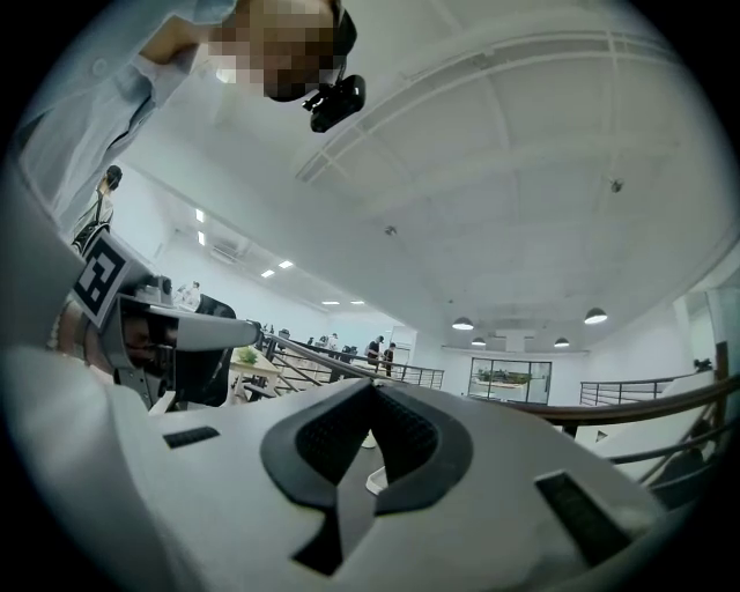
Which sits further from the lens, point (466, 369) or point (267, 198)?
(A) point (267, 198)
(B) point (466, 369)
(B) point (466, 369)
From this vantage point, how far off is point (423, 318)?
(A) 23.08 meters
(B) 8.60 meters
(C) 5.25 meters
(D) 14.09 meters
(C) 5.25 meters
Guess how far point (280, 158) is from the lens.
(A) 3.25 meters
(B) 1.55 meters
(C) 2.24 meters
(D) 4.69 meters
(C) 2.24 meters
